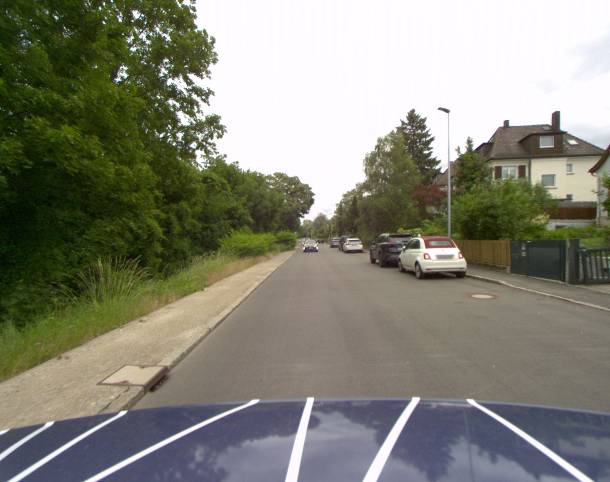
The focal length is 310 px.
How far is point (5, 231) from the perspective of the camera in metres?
8.16

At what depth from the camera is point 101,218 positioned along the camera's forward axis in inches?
321

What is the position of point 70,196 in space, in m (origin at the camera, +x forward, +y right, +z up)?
(8.38, -6.18, 1.17)

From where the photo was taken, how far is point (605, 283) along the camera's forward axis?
7.93 meters

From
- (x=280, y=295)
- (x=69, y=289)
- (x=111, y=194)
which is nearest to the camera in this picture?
(x=111, y=194)

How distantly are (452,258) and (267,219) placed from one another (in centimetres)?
2966

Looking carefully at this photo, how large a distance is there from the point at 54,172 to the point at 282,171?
72244 mm

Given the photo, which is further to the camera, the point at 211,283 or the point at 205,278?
the point at 211,283

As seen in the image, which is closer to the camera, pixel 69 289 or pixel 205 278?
pixel 205 278

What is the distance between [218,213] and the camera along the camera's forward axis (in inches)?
1088

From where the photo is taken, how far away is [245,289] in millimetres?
10138

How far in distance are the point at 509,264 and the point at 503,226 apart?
5.17 feet

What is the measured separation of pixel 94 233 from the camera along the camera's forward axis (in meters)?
7.67

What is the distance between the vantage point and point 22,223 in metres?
8.06

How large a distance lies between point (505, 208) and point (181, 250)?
60.2 ft

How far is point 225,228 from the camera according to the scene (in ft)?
80.6

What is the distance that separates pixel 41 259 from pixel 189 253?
1520 centimetres

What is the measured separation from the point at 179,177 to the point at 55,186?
41.3 feet

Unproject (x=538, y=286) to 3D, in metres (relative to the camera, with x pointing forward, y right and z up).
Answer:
(9.00, 6.85, -1.34)

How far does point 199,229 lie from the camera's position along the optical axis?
22292 millimetres

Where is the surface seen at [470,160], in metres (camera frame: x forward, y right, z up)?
(18.73, 10.02, 4.84)

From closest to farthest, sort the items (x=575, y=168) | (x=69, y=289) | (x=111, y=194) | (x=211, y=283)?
(x=111, y=194), (x=211, y=283), (x=69, y=289), (x=575, y=168)

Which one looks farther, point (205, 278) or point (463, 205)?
point (463, 205)
